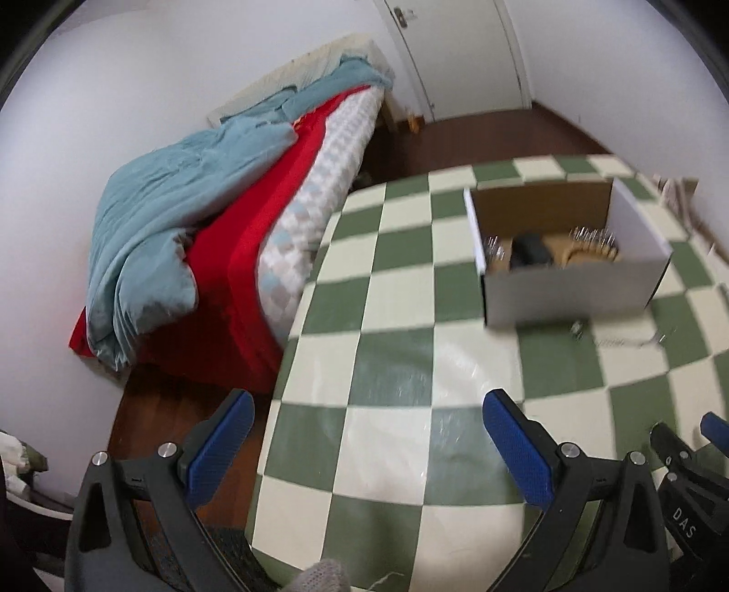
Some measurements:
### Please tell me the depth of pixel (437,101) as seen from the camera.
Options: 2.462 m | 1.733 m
1.733 m

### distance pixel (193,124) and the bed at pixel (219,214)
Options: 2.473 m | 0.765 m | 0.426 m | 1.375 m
2.473 m

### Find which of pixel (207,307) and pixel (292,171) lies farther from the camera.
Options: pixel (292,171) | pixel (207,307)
pixel (292,171)

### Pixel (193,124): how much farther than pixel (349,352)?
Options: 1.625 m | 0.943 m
1.625 m

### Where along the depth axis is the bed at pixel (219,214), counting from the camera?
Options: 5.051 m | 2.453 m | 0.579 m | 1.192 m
0.579 m

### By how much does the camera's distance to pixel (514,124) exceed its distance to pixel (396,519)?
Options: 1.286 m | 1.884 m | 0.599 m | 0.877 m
1.286 m

